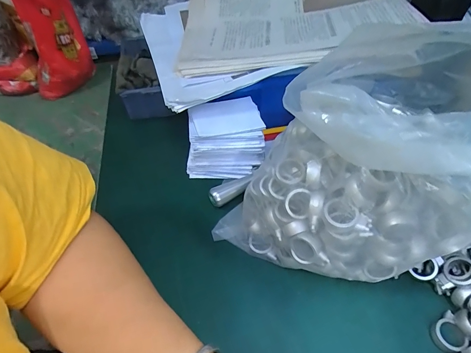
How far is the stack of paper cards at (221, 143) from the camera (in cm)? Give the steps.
Opposite edges: (227, 100), (227, 178)
Real span ≈ 9.4 cm
Span in the image = 178 - 100 = 78 px
Focal length ≈ 310 px
Depth = focal length · real span / span in the image = 310 · 9.4 / 78 = 37.4 cm
